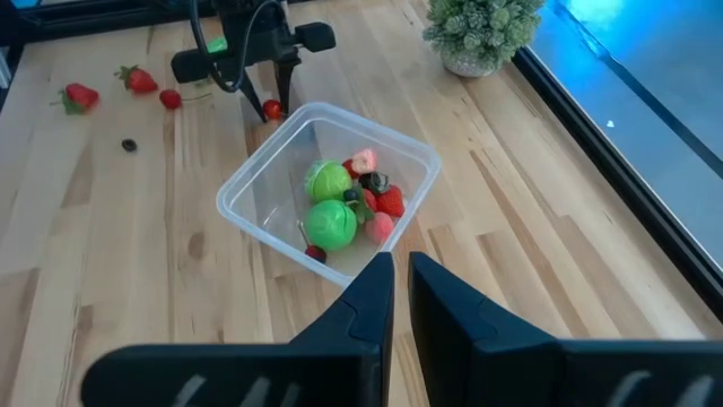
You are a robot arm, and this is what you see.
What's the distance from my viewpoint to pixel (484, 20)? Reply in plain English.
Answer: Measured from the camera, pixel (484, 20) is 45 centimetres away.
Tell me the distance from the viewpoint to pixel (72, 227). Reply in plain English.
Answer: Relative to the camera, pixel (72, 227) sits at a depth of 40 centimetres.
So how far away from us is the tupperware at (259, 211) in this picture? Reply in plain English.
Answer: The camera sees the tupperware at (259, 211) at a depth of 41 centimetres.
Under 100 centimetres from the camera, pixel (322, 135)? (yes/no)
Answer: Yes
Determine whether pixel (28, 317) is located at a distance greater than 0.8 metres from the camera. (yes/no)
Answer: No
